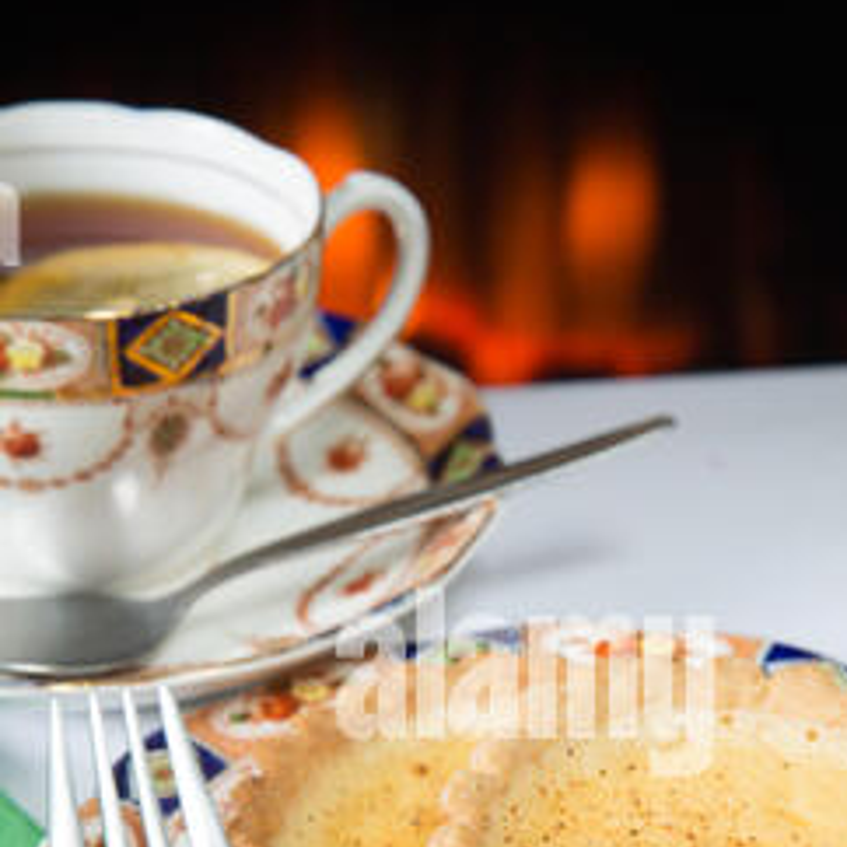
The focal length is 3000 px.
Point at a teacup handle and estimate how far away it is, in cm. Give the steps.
Position in the image: (390, 309)
Opposite edges: (281, 435), (404, 190)
Size in pixels = √((404 − 281)² + (435 − 190)²) = 274 px
Physical size ≈ 5.7 cm
Distance = focal length × physical size / size in pixels = 3000 × 5.7 / 274 = 62.4 cm
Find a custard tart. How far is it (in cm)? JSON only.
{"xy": [365, 845], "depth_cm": 51.1}
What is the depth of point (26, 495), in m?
0.562
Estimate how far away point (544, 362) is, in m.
0.899
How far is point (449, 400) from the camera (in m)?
0.646
